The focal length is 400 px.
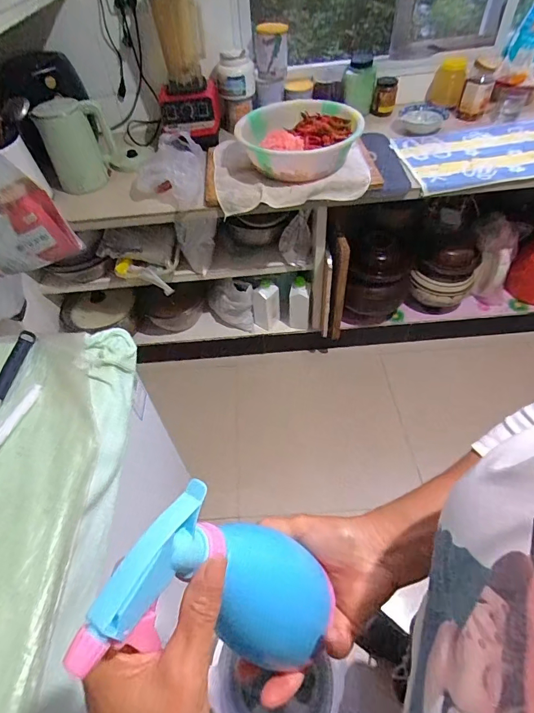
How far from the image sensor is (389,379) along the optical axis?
1.664 metres

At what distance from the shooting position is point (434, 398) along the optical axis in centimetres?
160.8

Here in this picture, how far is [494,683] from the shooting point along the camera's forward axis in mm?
190

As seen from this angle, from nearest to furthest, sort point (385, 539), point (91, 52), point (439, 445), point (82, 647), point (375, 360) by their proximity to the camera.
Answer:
point (82, 647)
point (385, 539)
point (91, 52)
point (439, 445)
point (375, 360)

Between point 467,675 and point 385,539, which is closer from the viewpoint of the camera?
point 467,675

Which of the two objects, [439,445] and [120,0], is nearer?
[120,0]

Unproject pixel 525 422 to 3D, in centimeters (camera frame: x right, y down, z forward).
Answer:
(22.1, 5.4, 35.9)

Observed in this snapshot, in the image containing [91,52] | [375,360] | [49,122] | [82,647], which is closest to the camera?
[82,647]

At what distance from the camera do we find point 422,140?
123.0cm

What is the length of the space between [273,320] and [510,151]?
0.954 meters

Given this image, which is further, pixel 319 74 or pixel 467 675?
pixel 319 74

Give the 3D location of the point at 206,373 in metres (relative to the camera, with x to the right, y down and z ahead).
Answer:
(-0.255, 0.063, 1.690)

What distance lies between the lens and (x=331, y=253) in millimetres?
1323

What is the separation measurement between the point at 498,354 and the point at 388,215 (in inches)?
28.06

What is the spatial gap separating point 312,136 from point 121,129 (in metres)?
0.707

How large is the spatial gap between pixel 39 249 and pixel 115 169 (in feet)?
1.788

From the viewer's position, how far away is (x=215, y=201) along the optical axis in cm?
106.9

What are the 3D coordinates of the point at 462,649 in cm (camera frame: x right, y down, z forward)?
(9.2, 13.8, 20.9)

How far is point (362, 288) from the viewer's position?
1.453 m

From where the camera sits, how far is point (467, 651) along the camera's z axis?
207 mm

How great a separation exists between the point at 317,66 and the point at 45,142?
2.932ft

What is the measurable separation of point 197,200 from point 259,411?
888 mm

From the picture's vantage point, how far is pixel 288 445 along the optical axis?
1.551 m
